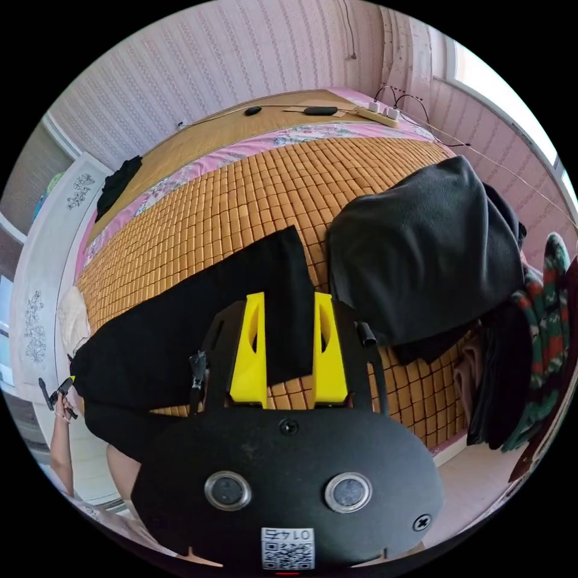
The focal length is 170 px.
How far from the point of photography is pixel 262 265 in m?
0.270

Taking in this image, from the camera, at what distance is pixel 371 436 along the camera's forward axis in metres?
0.039

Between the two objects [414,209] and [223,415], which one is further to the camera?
[414,209]

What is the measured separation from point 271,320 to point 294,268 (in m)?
0.086

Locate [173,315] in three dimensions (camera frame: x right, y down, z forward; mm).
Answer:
(-217, 35, 267)

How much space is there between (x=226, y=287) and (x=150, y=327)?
0.624 feet

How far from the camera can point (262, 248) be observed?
0.917 feet

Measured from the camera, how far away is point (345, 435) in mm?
41

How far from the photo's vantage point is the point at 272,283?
25.8 centimetres

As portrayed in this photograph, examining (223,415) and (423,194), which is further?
(423,194)

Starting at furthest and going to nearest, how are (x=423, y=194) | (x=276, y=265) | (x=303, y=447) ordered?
(x=276, y=265) > (x=423, y=194) > (x=303, y=447)

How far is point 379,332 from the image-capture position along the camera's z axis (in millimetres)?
198

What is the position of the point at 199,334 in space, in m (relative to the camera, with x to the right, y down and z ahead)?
(-0.150, 0.063, 0.251)

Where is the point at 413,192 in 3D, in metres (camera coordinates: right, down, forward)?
(0.148, -0.123, 0.148)

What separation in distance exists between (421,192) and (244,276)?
0.279m

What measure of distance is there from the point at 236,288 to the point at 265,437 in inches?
9.60

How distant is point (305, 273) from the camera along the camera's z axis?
256 mm

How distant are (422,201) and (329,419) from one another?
0.748 ft

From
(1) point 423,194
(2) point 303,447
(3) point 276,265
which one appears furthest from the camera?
(3) point 276,265

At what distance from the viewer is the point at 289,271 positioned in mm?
257

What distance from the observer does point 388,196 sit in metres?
0.169

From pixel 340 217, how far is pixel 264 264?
0.464 feet
